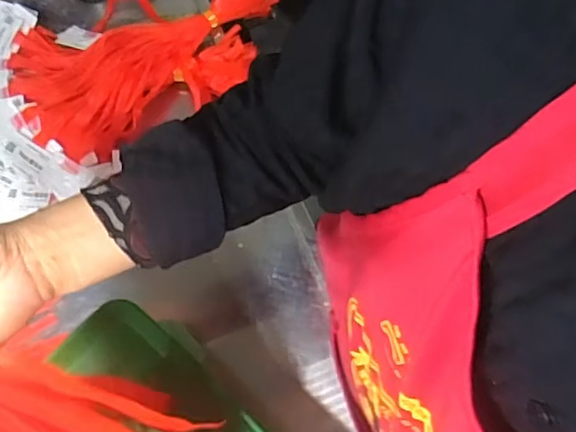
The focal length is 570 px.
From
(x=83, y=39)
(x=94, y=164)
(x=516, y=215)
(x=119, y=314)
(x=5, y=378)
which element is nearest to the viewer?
(x=516, y=215)

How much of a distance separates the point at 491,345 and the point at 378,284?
111 millimetres

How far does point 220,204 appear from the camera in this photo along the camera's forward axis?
1.328 ft

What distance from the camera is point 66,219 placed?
384 mm

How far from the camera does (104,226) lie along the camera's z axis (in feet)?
1.261

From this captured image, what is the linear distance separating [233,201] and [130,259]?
83 millimetres

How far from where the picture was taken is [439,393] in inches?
11.68

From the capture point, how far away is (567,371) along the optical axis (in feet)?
0.755

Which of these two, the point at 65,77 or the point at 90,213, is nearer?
the point at 90,213

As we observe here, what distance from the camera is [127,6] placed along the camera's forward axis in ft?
2.751

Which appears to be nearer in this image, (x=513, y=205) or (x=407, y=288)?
(x=513, y=205)

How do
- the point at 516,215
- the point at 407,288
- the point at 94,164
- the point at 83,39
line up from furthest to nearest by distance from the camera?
the point at 83,39
the point at 94,164
the point at 407,288
the point at 516,215

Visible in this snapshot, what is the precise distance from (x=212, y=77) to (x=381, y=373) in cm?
48.2

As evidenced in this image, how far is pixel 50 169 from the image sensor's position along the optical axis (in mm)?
696

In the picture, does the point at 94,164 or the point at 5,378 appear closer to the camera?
the point at 5,378

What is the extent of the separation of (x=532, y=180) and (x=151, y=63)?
1.982ft

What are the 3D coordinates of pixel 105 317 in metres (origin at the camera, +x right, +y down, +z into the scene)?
(-0.182, 0.100, 0.566)

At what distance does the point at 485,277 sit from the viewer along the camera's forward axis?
255 millimetres

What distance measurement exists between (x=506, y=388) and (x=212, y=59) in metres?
0.593

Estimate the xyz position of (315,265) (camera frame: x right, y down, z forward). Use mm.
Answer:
(32, 60, 705)

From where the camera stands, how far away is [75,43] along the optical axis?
0.783m

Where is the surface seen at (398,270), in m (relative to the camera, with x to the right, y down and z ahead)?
(0.062, 0.030, 0.329)

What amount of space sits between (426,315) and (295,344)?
398 millimetres
